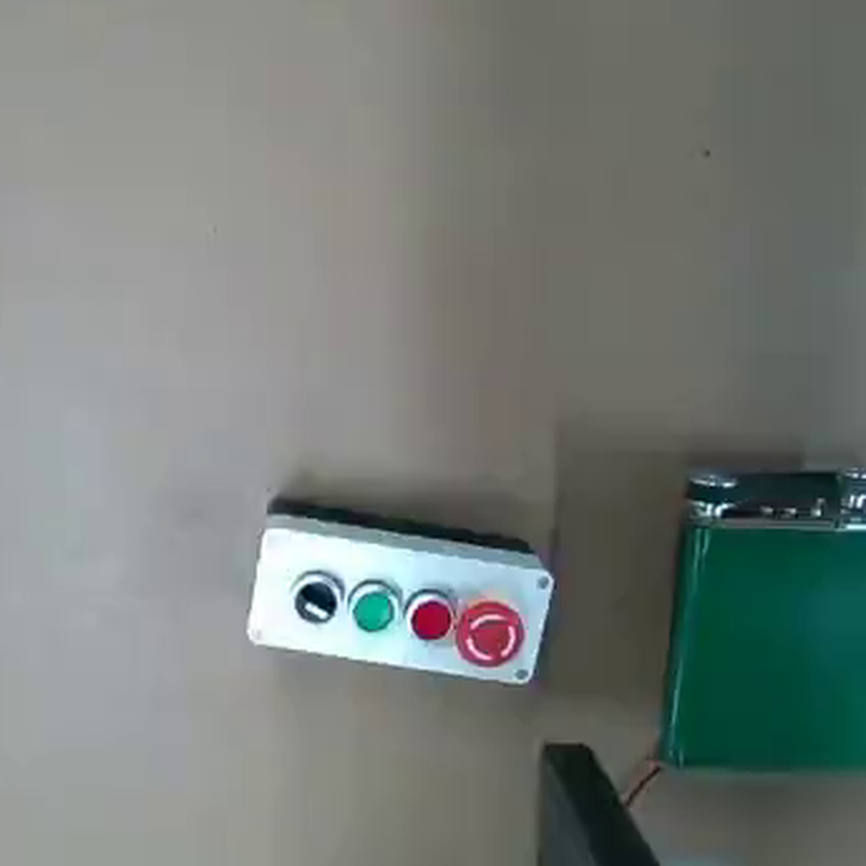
Q: How far is the fingertip position from the green button @ [371, 605]?
A. 0.885 meters B. 0.404 meters
A: B
Q: Robot, is the red button @ [489, 628] under 0.25 meters from your finger tips?
A. Yes B. No
A: B
